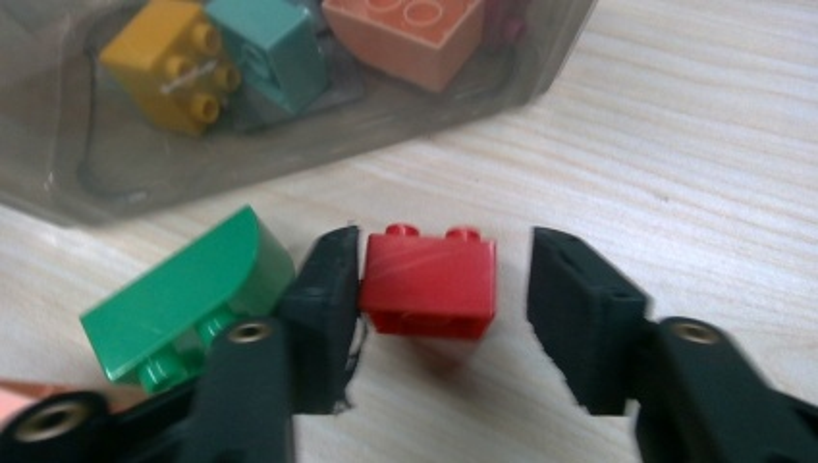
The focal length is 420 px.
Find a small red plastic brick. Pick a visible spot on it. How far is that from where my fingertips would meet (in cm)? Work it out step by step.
Where the fingertips would meet: at (441, 255), depth ≈ 11.2 cm
Small red plastic brick: at (431, 284), depth ≈ 8.8 cm
Forward = object depth - fingertip depth = 8.8 - 11.2 = -2.4 cm
Right of the fingertips ≈ -0.4 cm
Down from the fingertips ≈ 0.5 cm
Total distance = sqrt(forward^2 + right^2 + down^2) = sqrt((-2.4)^2 + (-0.4)^2 + 0.5^2) = 2.5 cm
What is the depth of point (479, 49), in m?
0.120
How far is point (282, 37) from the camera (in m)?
0.098
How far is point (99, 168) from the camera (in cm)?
11.8
